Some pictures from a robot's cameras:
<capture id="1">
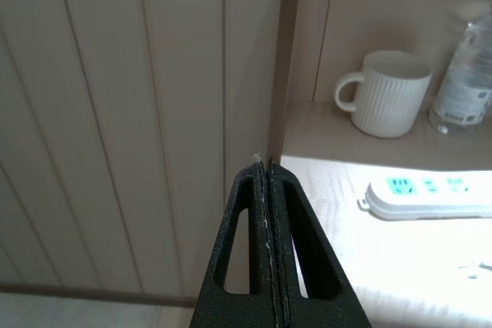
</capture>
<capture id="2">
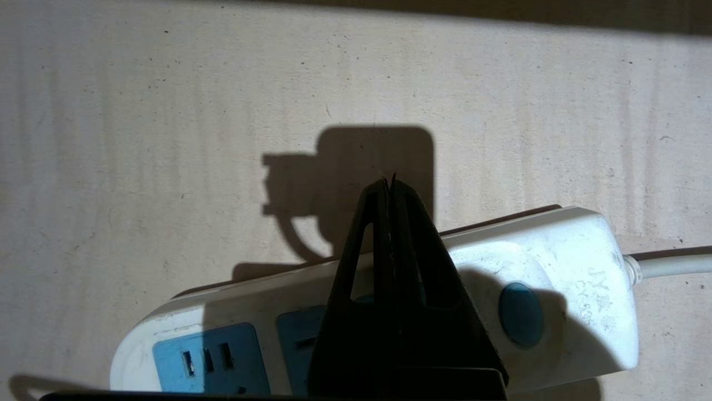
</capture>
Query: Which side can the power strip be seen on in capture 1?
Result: right
